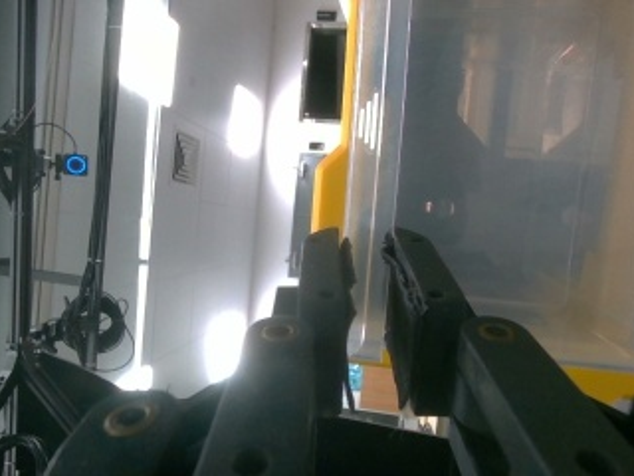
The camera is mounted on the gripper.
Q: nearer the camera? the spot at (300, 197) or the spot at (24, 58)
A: the spot at (24, 58)
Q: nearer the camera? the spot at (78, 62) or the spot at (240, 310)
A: the spot at (78, 62)
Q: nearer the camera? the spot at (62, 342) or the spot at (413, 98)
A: the spot at (413, 98)
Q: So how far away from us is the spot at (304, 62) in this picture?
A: 3.45 m
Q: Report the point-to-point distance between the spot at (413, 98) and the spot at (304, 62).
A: 3.58 m
